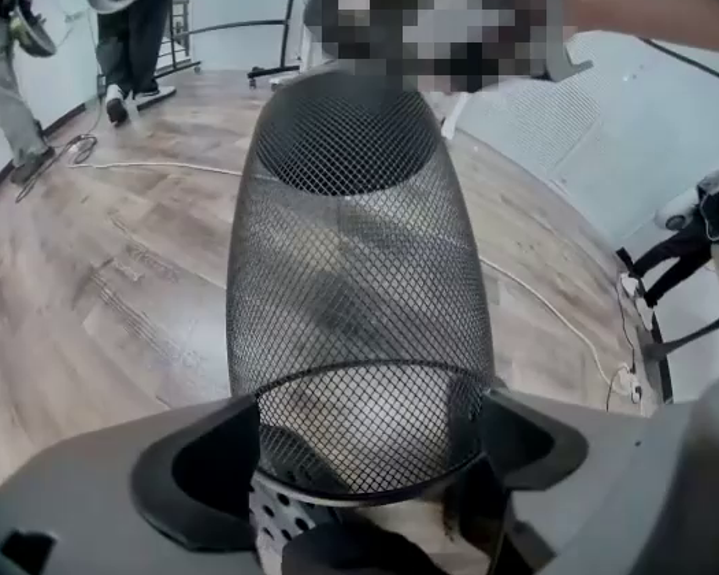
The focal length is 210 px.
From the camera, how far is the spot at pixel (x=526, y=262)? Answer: The spot at pixel (x=526, y=262) has a depth from the camera of 20.6 inches.
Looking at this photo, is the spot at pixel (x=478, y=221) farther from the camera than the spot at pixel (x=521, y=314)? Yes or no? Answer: Yes.
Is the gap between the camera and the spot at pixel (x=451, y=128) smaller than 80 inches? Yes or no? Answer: Yes.
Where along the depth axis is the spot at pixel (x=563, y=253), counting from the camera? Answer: The picture puts the spot at pixel (x=563, y=253) at a depth of 25.0 inches.
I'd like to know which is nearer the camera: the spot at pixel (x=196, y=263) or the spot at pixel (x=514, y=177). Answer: Of the spot at pixel (x=196, y=263) and the spot at pixel (x=514, y=177), the lower depth value goes to the spot at pixel (x=196, y=263).
